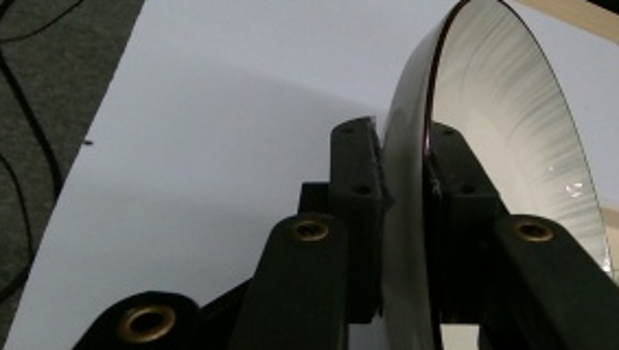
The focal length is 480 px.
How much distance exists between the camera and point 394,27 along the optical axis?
1.051 ft

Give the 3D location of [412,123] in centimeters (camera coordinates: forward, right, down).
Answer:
(9.6, 2.1, -1.1)

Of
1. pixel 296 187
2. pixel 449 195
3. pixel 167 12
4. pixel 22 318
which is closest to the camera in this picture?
pixel 449 195

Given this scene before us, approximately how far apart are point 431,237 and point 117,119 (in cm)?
17.7

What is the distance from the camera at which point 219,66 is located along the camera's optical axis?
254 millimetres

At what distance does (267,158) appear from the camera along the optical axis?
236 mm

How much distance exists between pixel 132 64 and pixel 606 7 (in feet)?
3.827

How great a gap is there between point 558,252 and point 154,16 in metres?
0.243

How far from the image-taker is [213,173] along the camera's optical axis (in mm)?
223

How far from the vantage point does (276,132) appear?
0.805 feet

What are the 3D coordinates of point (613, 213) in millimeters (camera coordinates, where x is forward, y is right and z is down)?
(277, 189, 24)

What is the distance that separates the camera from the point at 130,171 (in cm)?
21.0

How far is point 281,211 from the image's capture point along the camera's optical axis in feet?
0.736

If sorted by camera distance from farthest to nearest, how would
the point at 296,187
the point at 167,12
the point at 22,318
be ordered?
the point at 167,12
the point at 296,187
the point at 22,318

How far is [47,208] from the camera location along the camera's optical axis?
2.883ft

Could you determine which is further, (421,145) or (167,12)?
(167,12)

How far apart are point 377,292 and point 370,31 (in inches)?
9.93

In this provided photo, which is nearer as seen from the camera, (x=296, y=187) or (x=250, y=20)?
(x=296, y=187)

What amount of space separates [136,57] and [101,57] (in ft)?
3.024

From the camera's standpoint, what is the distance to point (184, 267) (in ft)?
0.651

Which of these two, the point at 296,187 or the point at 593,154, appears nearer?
the point at 296,187

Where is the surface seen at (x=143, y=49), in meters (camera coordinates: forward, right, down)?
(0.244, -0.082, -0.063)

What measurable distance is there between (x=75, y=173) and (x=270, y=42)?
0.127m
